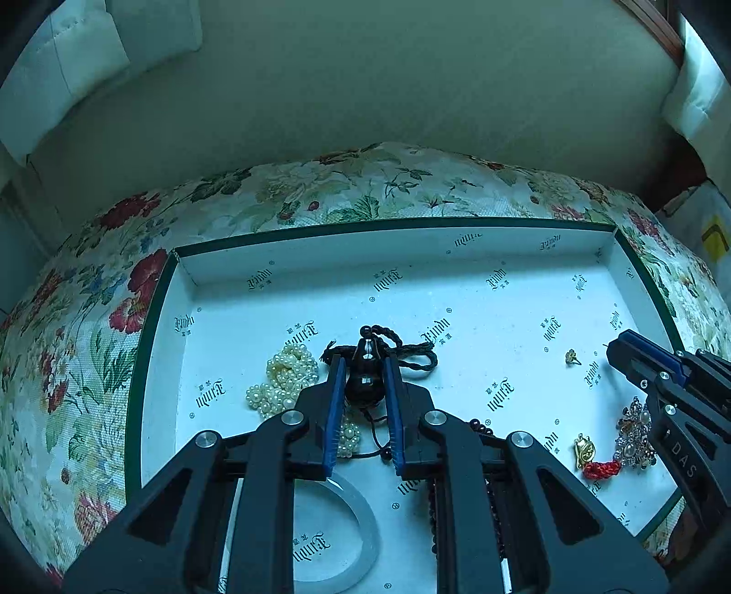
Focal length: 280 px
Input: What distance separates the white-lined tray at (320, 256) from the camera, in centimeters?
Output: 15.6 centimeters
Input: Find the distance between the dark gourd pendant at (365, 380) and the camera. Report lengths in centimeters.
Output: 11.5 centimeters
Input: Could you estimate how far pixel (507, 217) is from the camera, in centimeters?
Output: 15.5 centimeters
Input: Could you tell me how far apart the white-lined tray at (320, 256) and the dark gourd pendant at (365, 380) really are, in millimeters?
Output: 75 millimeters
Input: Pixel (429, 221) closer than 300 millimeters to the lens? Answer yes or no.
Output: Yes
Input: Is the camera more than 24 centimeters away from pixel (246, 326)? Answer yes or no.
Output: No
